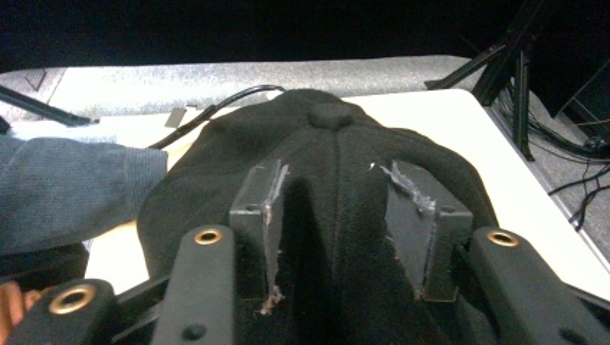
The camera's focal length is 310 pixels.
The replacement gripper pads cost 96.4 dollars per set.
[request] The sleeve at [64, 189] is how far from the camera?
[reply] around 33.4 centimetres
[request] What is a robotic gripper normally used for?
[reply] A robotic gripper is normally used for grasping and moving objects.
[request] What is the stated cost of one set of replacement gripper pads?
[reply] One set of replacement gripper pads costs 96.4 dollars.
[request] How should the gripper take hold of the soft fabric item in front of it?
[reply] Pinch a fold gently.
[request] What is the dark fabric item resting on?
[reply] The dark fabric item is resting on a white tabletop.
